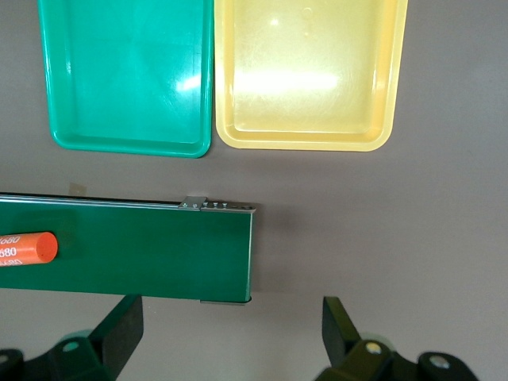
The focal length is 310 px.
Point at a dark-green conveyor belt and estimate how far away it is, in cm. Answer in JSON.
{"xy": [159, 250], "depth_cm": 47.1}
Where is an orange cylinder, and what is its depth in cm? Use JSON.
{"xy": [28, 248], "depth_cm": 44.2}
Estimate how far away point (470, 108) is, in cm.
47.0
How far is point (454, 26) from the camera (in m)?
0.443
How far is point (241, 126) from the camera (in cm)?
48.8
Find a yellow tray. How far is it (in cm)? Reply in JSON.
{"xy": [309, 71], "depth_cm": 46.5}
